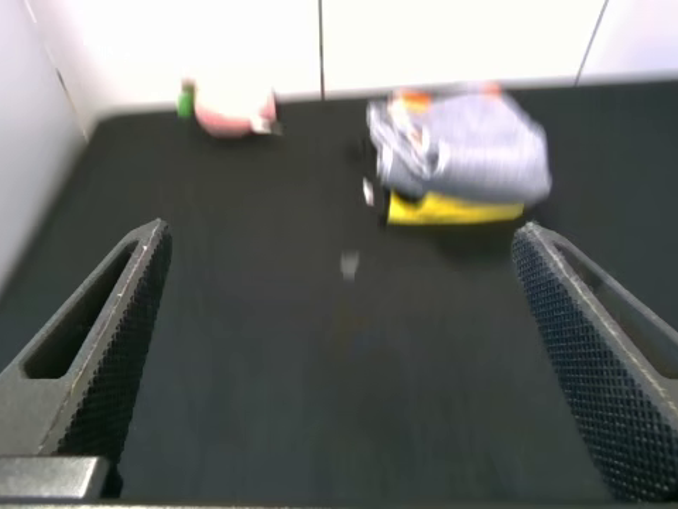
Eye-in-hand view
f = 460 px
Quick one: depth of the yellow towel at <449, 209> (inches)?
approx. 19.6 inches
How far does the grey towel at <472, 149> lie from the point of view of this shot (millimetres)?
approx. 458 millimetres
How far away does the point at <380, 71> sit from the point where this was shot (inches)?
approx. 27.8 inches
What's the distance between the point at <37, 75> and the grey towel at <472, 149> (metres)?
approx. 0.551 metres
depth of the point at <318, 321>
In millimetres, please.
approx. 418 millimetres
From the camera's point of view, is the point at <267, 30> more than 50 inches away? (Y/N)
N
